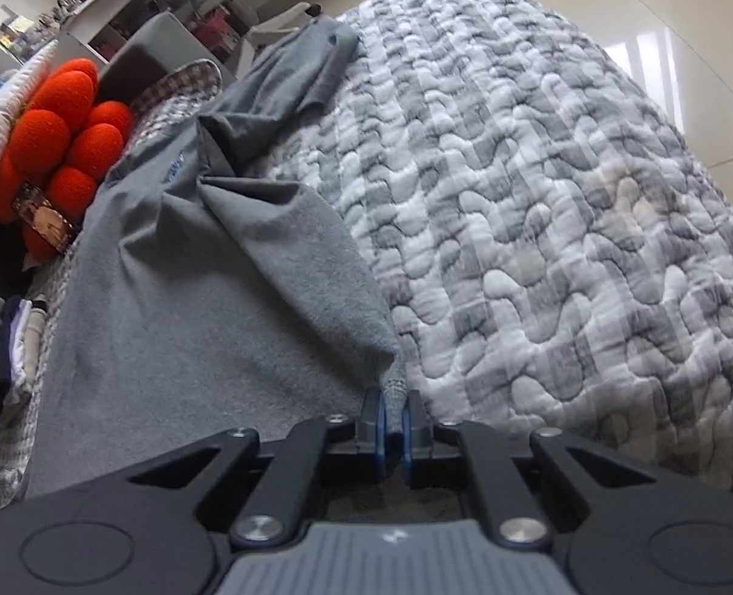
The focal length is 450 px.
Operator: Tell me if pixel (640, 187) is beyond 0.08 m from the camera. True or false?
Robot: True
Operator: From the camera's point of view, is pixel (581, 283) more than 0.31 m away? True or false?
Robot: False
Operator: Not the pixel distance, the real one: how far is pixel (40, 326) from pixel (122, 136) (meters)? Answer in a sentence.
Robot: From pixel (40, 326) to pixel (122, 136) it is 0.399 m.
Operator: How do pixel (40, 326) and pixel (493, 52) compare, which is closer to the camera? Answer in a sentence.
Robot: In the depth comparison of pixel (40, 326) and pixel (493, 52), the closer one is pixel (493, 52).
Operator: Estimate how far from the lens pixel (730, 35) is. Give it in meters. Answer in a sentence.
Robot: The scene depth at pixel (730, 35) is 0.559 m.
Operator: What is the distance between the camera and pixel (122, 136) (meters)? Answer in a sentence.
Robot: Pixel (122, 136) appears at a camera distance of 0.766 m.
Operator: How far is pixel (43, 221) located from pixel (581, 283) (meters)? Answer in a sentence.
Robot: Between pixel (43, 221) and pixel (581, 283), the distance is 0.863 m.
